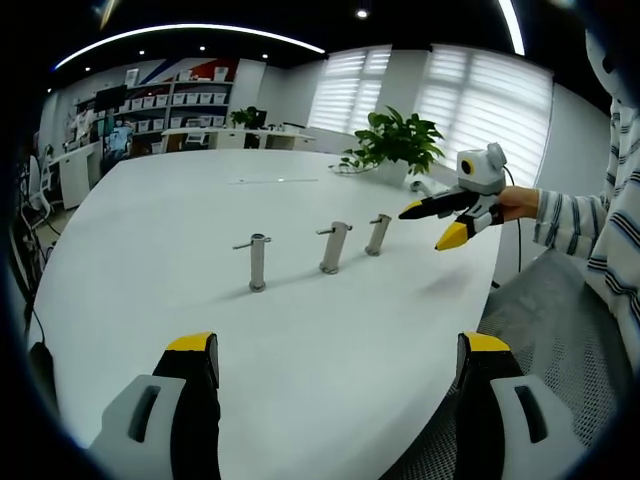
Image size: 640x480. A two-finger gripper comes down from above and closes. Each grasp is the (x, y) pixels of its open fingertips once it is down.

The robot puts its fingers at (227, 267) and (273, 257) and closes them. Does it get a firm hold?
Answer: Yes

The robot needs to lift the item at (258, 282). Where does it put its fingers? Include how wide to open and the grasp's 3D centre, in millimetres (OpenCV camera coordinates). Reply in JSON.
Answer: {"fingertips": [[226, 267], [276, 261]], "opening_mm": 52, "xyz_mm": [-81, 20, 198]}

